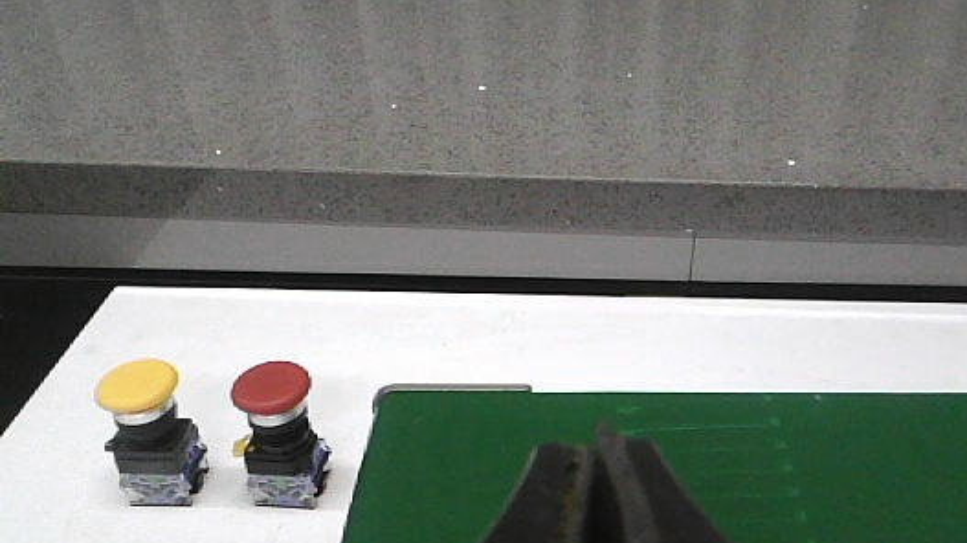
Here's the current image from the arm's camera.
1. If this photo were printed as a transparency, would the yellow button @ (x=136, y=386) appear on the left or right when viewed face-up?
left
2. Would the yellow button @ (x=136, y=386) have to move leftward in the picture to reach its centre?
no
